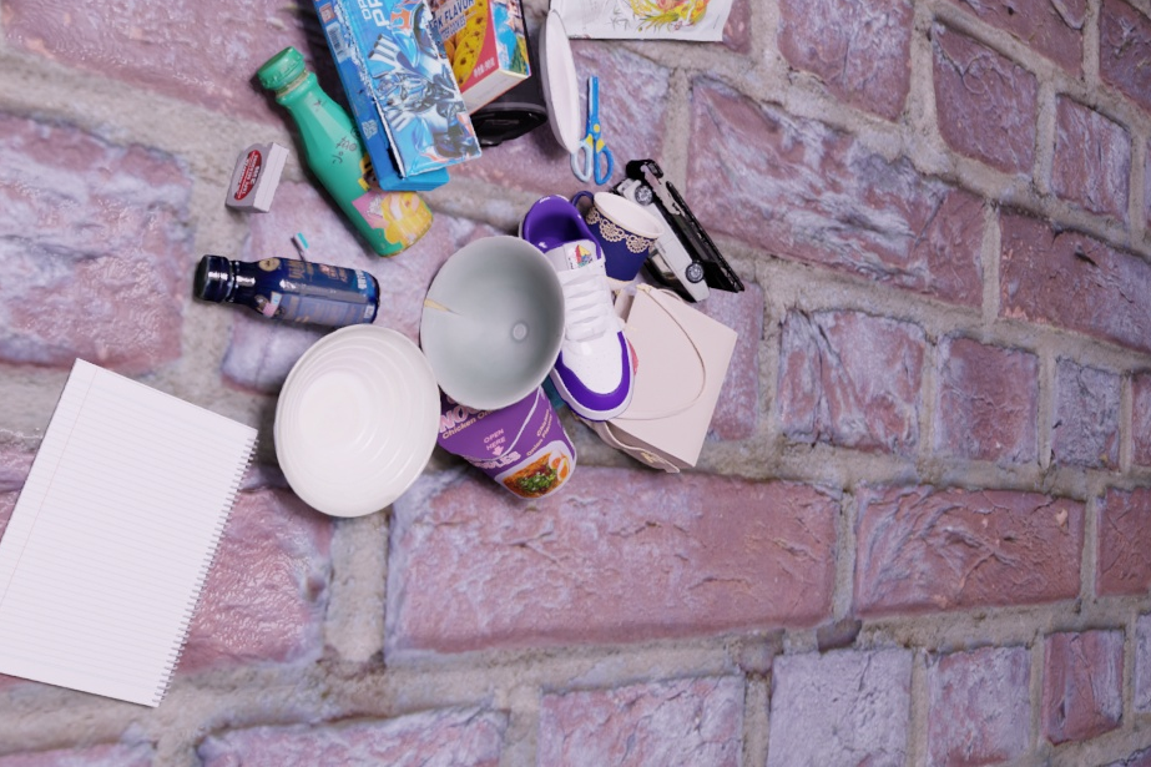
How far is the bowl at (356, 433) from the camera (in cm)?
105.9
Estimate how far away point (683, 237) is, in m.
1.299
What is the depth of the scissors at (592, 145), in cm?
132.2
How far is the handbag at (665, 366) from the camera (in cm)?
131.1
